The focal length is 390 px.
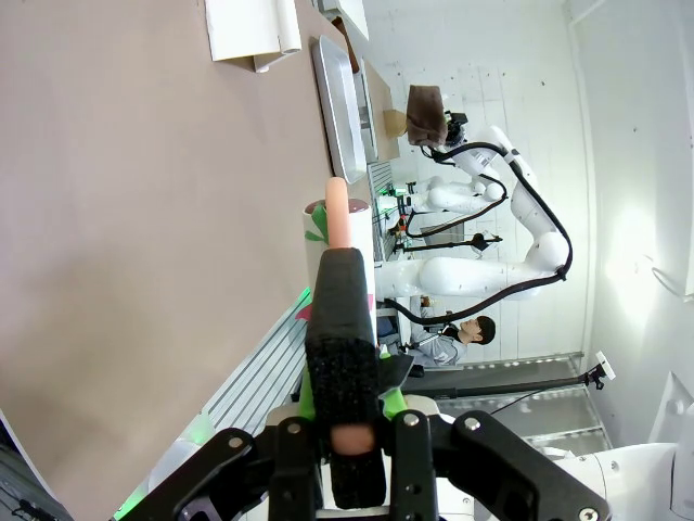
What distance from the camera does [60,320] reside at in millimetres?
208

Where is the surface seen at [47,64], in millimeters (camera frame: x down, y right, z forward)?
(-151, -215, 181)

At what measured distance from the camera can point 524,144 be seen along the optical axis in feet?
12.371

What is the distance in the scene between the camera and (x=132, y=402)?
0.879ft

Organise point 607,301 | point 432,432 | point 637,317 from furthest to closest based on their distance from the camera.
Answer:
1. point 607,301
2. point 637,317
3. point 432,432

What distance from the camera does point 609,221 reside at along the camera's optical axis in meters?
3.236

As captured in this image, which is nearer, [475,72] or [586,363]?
[475,72]

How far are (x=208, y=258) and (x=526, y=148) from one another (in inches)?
164.23

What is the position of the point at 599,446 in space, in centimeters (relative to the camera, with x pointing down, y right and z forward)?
(154.0, 227.2, 292.7)

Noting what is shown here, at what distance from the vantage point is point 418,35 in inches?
143.03

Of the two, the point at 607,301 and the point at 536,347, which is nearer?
the point at 607,301

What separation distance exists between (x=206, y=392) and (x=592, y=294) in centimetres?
459.9

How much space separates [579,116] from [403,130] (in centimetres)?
231.0

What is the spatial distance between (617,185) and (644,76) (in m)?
1.150

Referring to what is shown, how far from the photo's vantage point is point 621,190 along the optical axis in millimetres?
2870

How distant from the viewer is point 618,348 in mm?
3133

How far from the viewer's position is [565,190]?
3.788 meters

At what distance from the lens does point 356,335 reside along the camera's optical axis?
101mm

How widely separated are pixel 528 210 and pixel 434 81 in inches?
130.54

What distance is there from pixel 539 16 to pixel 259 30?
14.282 feet

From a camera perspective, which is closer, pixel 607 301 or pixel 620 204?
pixel 620 204

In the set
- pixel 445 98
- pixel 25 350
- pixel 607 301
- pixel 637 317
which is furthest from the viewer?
pixel 445 98

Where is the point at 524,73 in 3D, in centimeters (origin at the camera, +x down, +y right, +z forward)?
(-221.8, 181.4, 352.4)
